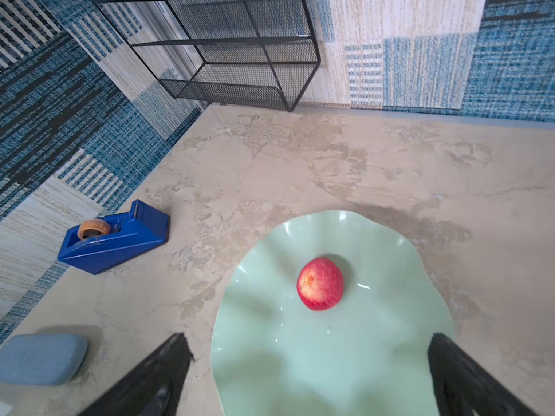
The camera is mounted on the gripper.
> hey, is the pale green fruit bowl at (330, 370) to the right of the gripper right now?
Yes
> Holding the gripper in place, does the red fruit at (321, 281) have to shift left to align with it horizontally?
Yes
> Starting from the red fruit at (321, 281), which way in the image do you go to reach the pale green fruit bowl at (330, 370): up or down?
Down
